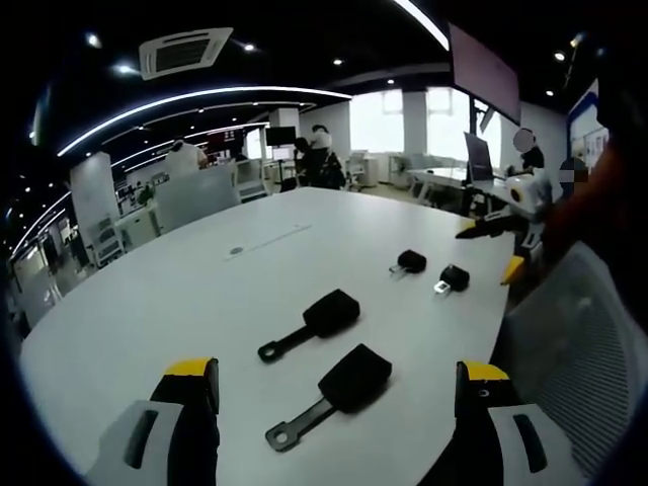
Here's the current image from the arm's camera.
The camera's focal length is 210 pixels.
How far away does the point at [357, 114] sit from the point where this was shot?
460.7 centimetres.
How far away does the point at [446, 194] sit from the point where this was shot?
209.4 centimetres.
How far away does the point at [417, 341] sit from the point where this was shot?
26.2 centimetres.
